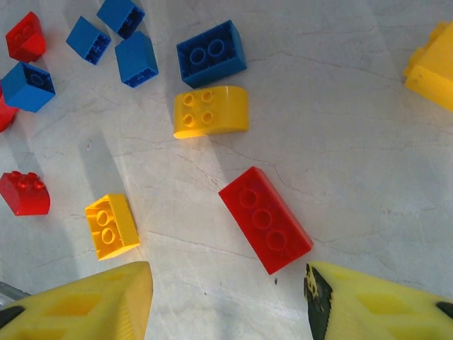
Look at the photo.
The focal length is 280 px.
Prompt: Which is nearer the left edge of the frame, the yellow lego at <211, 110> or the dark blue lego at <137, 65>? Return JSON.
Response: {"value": "the dark blue lego"}

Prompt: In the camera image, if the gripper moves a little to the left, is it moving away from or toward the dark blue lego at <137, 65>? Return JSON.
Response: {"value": "toward"}

